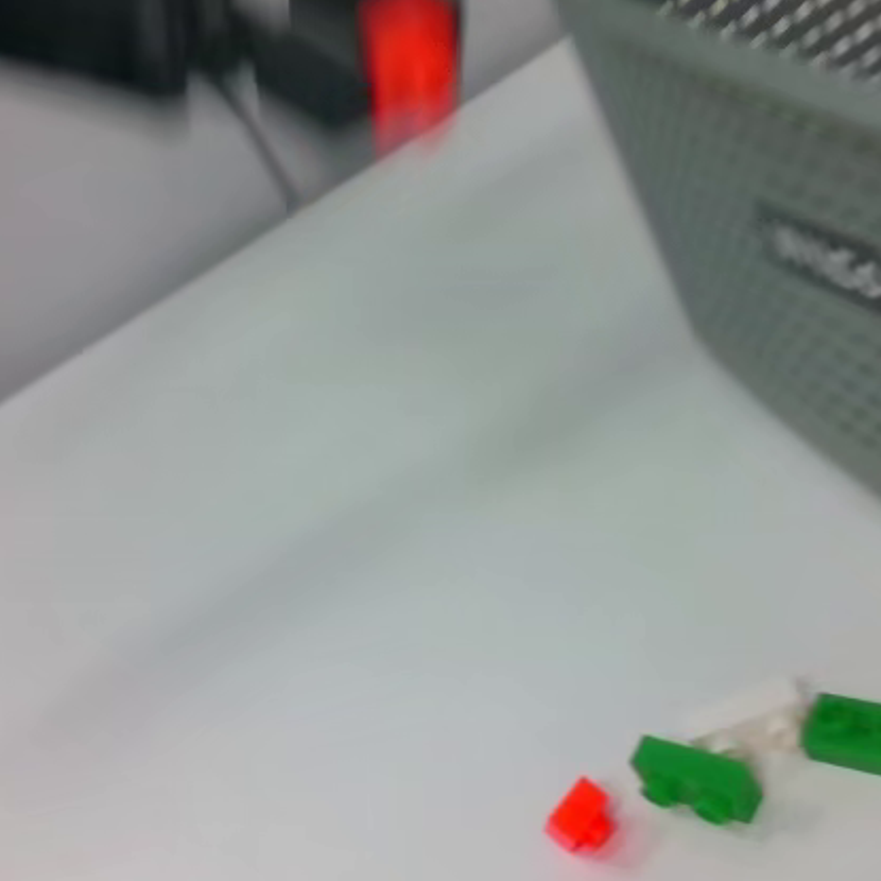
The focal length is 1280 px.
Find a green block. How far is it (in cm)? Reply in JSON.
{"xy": [854, 733], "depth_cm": 32.7}
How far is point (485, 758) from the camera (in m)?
0.388
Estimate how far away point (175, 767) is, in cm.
45.1
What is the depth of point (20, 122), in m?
0.704
